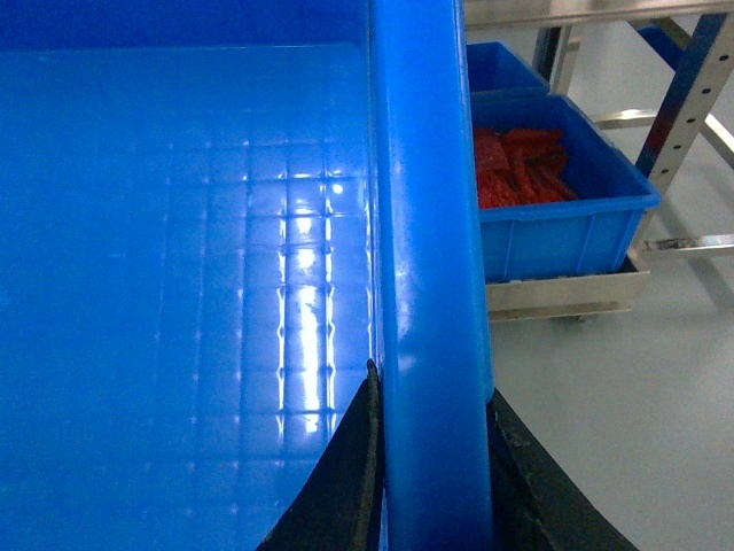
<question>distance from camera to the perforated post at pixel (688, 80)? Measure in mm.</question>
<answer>around 713mm</answer>
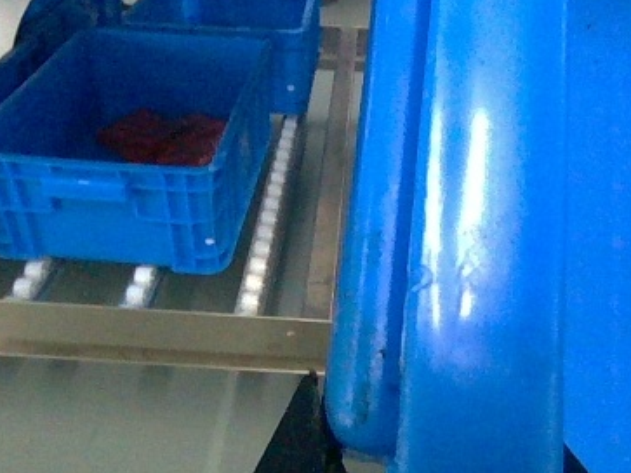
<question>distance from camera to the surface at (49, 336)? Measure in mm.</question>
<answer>around 887mm</answer>
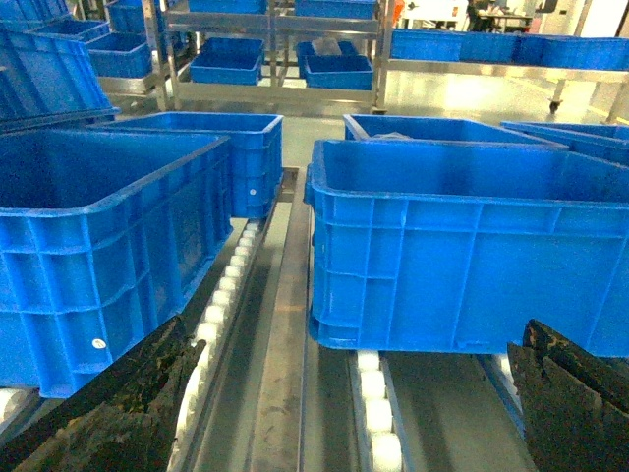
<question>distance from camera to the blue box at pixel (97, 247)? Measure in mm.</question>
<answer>around 280mm</answer>
